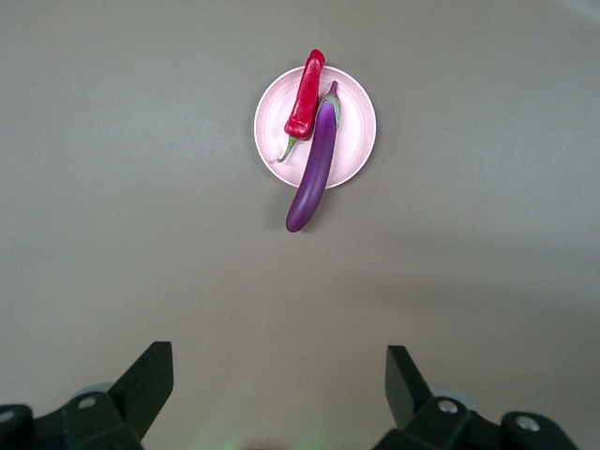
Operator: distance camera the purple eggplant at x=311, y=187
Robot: 56.5 cm
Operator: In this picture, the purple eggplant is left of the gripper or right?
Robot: Right
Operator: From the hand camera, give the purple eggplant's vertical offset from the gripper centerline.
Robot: Up: 9.0 cm
